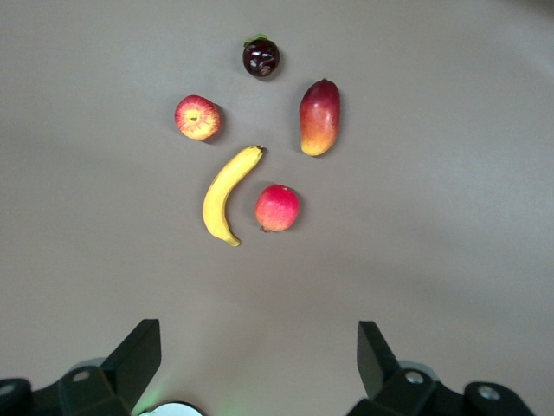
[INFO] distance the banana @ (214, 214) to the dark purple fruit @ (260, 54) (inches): 11.0
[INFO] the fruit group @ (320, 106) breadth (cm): 6.4
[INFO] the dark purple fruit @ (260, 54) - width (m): 0.059
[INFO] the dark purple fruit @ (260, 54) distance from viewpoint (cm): 53.3
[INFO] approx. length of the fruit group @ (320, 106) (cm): 11.7
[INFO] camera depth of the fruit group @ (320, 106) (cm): 53.0
